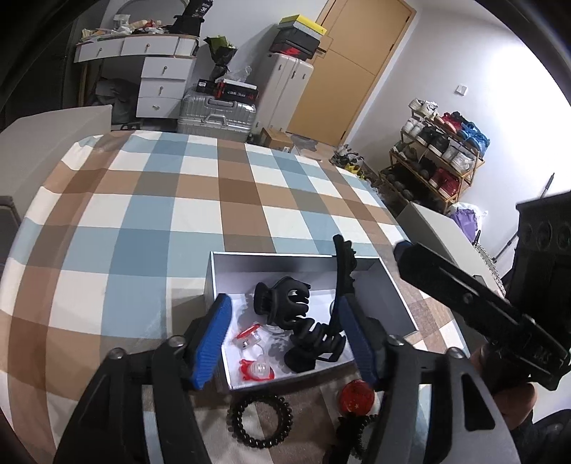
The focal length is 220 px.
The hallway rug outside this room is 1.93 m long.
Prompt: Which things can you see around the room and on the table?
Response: A checked tablecloth, an open box with black and red items, a black beaded ring, white drawers, a silver case, a shoe rack and a door.

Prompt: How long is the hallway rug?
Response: The hallway rug is 1.93 m long.

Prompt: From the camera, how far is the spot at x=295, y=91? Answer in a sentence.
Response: The spot at x=295, y=91 sits about 130.0 centimeters away.

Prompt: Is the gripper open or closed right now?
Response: The gripper is open.

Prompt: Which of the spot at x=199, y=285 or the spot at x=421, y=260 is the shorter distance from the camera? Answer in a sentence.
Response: That's the spot at x=421, y=260.

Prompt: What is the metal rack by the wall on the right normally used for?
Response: It is normally used for storing shoes.

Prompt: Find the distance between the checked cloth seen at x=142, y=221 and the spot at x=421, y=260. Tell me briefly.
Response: ~26.7 centimeters

